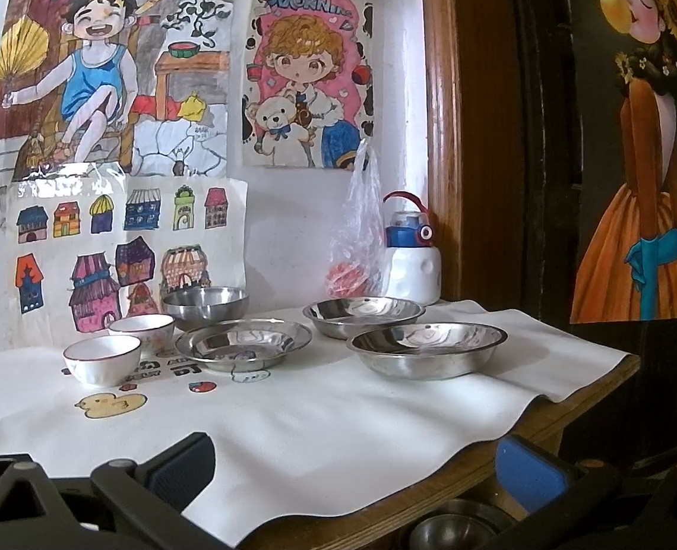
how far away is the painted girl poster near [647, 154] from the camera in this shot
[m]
It's about 0.908m away.
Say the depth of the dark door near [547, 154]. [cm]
Somewhere near 86.8cm.
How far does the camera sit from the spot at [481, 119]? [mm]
Roughly 781mm.
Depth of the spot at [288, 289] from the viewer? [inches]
Close to 30.0in.
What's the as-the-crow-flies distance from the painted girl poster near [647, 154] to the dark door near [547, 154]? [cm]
Around 34.4cm.
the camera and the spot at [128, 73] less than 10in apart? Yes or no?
No
